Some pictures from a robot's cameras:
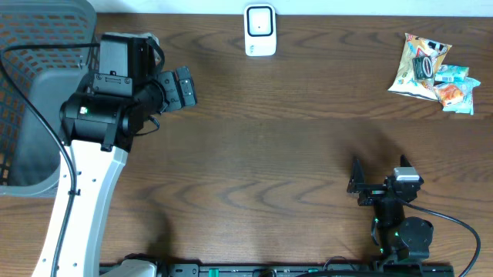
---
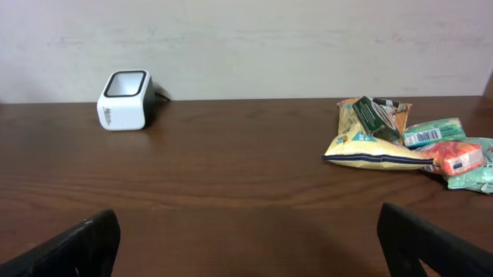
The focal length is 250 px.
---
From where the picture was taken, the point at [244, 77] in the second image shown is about 0.597m away.
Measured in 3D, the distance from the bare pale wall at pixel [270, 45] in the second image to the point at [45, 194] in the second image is 0.488m.
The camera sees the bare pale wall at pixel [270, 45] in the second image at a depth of 0.560m.
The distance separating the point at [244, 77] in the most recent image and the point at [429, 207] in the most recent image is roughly 0.432m.
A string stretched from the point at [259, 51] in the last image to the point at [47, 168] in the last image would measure 0.456m.
